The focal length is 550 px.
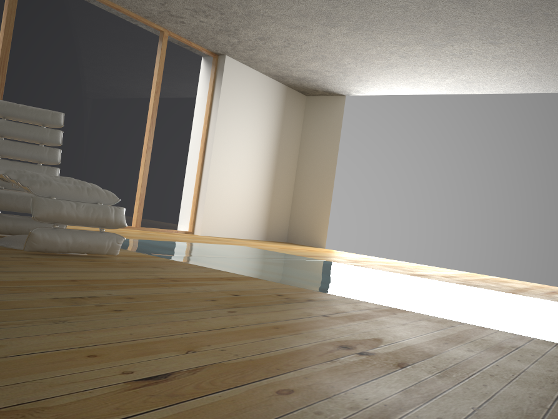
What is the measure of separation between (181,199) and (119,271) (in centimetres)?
459

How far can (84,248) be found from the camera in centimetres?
308

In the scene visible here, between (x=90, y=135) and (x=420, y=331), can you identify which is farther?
(x=90, y=135)

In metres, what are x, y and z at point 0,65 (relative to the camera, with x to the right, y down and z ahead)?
(-2.57, -1.33, 5.12)

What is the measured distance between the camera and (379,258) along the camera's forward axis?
26.0 feet

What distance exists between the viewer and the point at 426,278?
5137mm

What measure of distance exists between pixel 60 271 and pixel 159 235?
375cm

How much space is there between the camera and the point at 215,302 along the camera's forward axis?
218 centimetres

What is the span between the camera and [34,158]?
4.24 meters

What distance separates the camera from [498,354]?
1.90 meters

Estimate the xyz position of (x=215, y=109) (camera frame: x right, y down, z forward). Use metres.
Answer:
(-0.86, -1.35, 7.46)

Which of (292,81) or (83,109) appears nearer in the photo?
(83,109)

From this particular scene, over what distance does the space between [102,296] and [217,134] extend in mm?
5656

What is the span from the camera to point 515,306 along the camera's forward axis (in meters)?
3.63

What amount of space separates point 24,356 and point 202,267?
221 centimetres

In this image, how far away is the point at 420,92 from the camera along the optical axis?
7.94 m

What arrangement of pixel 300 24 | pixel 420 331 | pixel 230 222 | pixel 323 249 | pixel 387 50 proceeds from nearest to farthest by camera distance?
pixel 420 331 < pixel 300 24 < pixel 387 50 < pixel 230 222 < pixel 323 249

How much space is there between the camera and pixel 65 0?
561 centimetres

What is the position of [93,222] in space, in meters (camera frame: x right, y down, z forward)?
(-1.04, 0.07, 3.11)

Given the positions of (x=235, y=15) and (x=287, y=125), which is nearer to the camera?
(x=235, y=15)

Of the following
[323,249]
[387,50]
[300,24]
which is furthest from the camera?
[323,249]

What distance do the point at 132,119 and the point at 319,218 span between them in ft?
11.6

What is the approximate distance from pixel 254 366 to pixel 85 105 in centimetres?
523
